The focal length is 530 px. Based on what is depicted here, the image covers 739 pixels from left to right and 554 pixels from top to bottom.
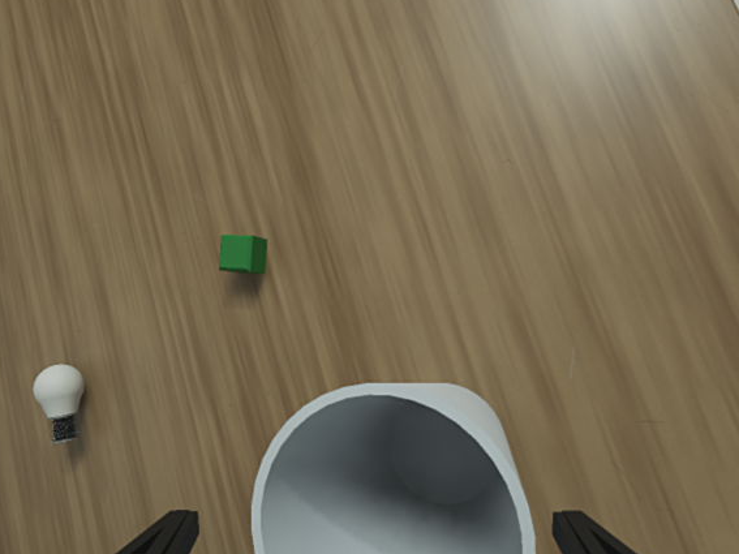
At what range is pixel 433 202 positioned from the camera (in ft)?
0.812

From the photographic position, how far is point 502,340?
0.767 feet

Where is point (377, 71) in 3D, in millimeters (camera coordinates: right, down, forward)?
(4, -102, 261)

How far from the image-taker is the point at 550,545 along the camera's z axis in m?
0.222

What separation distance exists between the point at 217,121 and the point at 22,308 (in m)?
0.167

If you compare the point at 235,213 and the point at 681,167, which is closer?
the point at 681,167

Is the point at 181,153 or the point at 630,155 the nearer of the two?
the point at 630,155

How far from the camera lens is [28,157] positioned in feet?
1.069

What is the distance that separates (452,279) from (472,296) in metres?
0.012

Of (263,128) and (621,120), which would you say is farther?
(263,128)

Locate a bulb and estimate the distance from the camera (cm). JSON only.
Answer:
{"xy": [60, 399], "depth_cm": 28.0}

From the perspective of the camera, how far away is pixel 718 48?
21.7cm

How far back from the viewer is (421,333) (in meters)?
0.245

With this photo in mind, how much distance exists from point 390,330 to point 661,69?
161mm

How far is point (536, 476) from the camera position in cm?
22.6

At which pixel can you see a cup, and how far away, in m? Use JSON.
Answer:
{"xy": [392, 493], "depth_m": 0.226}

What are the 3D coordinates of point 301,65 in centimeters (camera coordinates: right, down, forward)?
(-3.5, -11.0, 27.3)

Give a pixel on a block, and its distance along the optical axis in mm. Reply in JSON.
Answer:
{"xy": [243, 253], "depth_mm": 255}

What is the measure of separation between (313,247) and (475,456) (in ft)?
0.405

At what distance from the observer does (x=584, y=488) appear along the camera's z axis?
220 mm
